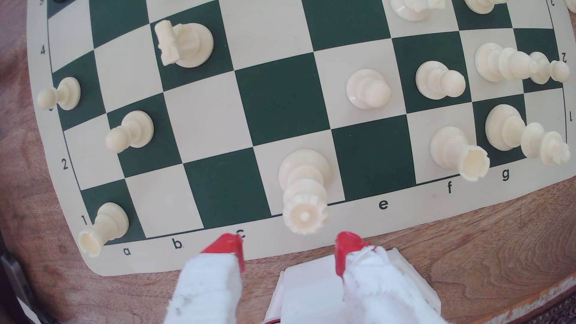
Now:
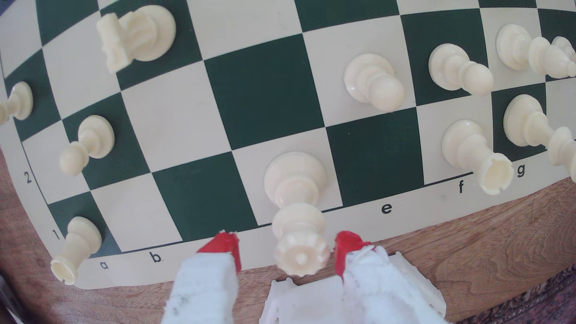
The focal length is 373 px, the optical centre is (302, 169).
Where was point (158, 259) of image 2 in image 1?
[179, 246]
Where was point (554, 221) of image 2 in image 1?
[544, 228]
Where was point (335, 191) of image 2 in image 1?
[338, 186]
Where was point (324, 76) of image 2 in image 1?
[330, 87]
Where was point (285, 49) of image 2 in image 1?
[299, 64]
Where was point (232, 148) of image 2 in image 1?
[254, 145]
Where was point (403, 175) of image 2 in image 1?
[397, 174]
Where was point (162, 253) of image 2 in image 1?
[184, 239]
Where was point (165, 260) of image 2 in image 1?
[185, 247]
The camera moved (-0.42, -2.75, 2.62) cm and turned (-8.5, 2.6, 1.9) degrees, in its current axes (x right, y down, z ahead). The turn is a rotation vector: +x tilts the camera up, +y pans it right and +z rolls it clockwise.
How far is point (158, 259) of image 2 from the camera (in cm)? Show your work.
In image 1: (179, 246)
Lens distortion: too large to triangulate
Depth ≈ 16.2 cm
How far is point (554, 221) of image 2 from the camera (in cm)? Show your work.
In image 1: (544, 228)
Lens distortion: too large to triangulate
Depth ≈ 17.2 cm
